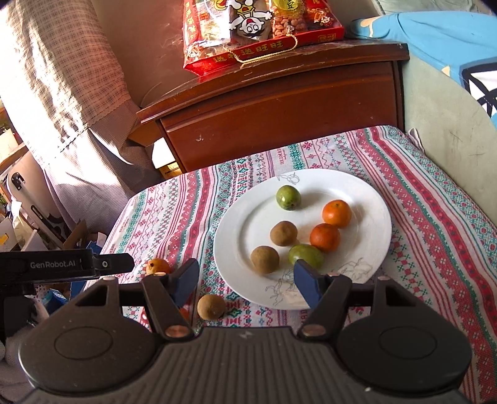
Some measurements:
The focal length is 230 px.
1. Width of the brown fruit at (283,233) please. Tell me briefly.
Probably around 1 in.
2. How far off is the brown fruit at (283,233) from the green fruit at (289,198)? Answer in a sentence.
It's about 2 in.
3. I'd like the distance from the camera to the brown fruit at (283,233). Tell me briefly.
9 in or so.
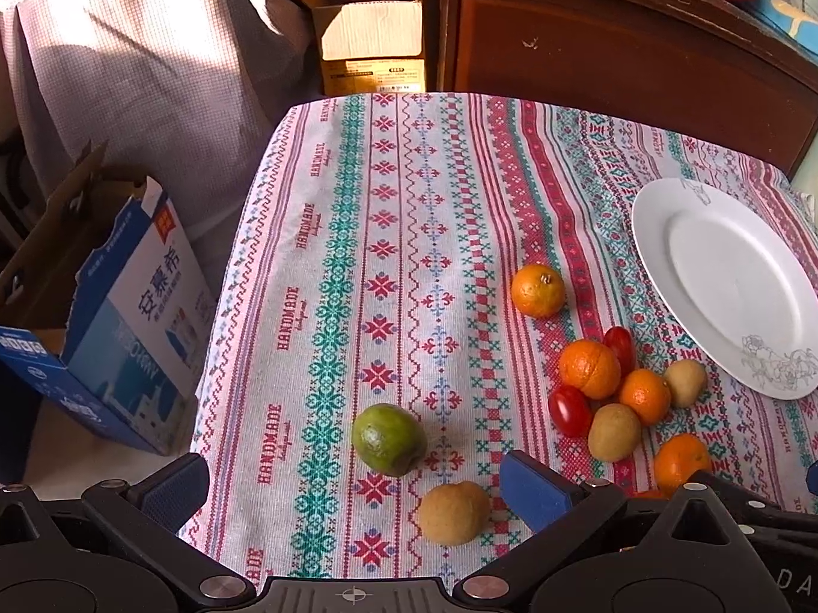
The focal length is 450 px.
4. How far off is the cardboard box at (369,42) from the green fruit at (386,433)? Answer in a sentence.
It's about 18 in.
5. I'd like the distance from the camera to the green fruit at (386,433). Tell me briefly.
7 in or so.
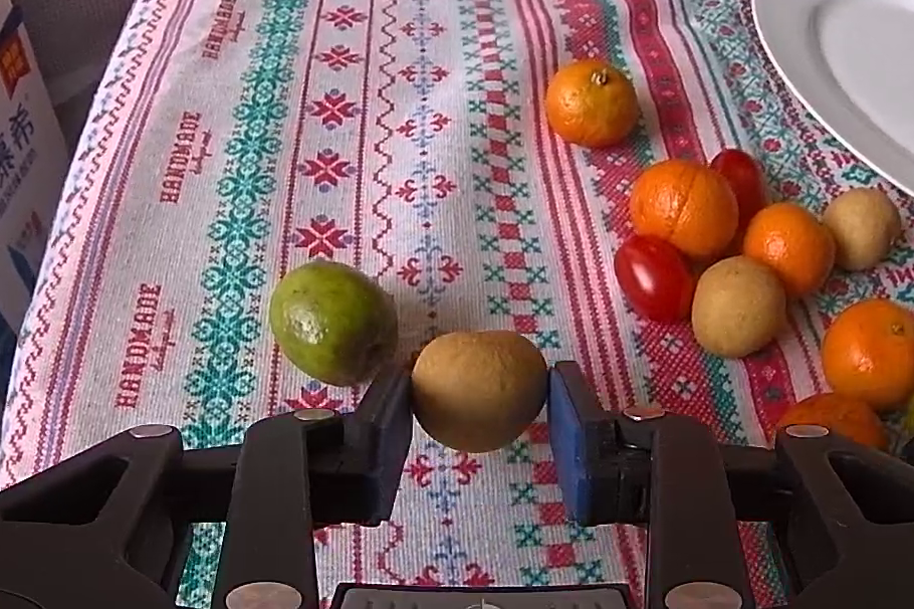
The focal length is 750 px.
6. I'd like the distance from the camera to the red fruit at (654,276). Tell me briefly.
8 in or so.
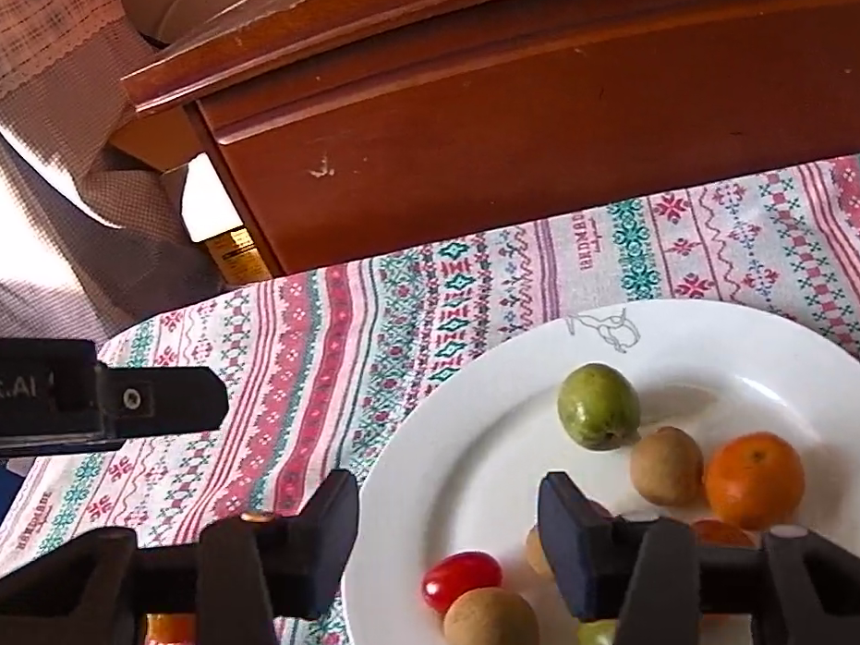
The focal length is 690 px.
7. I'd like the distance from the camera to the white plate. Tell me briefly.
10 in or so.
